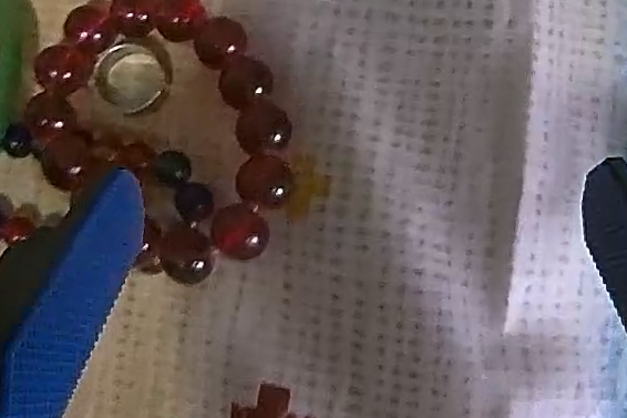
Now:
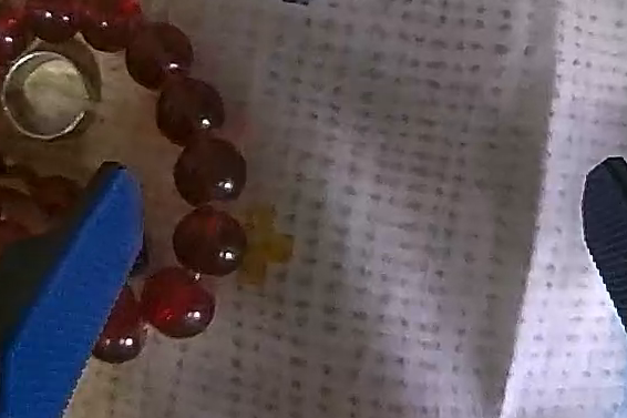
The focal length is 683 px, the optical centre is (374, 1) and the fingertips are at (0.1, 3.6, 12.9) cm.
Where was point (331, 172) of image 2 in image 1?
[359, 126]
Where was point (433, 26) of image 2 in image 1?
[434, 8]
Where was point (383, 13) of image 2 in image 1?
[395, 1]
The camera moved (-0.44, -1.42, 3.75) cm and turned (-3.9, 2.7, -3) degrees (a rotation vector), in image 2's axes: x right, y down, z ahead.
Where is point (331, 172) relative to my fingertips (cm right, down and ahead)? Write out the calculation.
In image 1: (359, 126)
Lens distortion: small
Without the rotation = (359, 126) rotated by (3.9, -2.7, 3) degrees = (322, 77)
Shift in y = 77 - 172 = -95 px
Pixels from centre = 77 - 1 = 76 px
Depth = (focal length · move down - pixels from centre · move ahead) / shift = (683 · (-1.42) - 76 · 3.75) / (-95) = (-969.86 - 285) / (-95) = -1254.86 / (-95) = 13.2 cm
Right of the camera = (x - centre x) · depth / focal length = (331 - 374) · 13.2 / 683 = -0.8 cm
Down from the camera = (y - centre y) · depth / focal length = (172 - 1) · 13.2 / 683 = 3.3 cm
Offset = (right, down, depth) - fingertips = (-0.8, 3.3, 13.2) - (0.1, 3.6, 12.9) = (-0.9, -0.3, 0.3) cm
Would the fingertips close on that exact spot? yes
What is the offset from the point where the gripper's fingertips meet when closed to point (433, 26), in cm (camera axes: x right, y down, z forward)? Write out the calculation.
In image 1: (434, 8)
Lens distortion: small
Without the rotation = (434, 8) rotated by (3.9, -2.7, 3) degrees = (403, -36)
Shift in y = -36 - 26 = -62 px
Pixels from centre = -36 - 1 = -37 px
Depth = (focal length · move down - pixels from centre · move ahead) / shift = (683 · (-1.42) - (-37) · 3.75) / (-62) = (-969.86 - (-138.75)) / (-62) = -831.11 / (-62) = 13.4 cm
Right of the camera = (x - centre x) · depth / focal length = (433 - 374) · 13.4 / 683 = 1.2 cm
Down from the camera = (y - centre y) · depth / focal length = (26 - 1) · 13.4 / 683 = 0.5 cm
Offset = (right, down, depth) - fingertips = (1.2, 0.5, 13.4) - (0.1, 3.6, 12.9) = (1.1, -3.1, 0.5) cm
Would the fingertips close on that exact spot? no
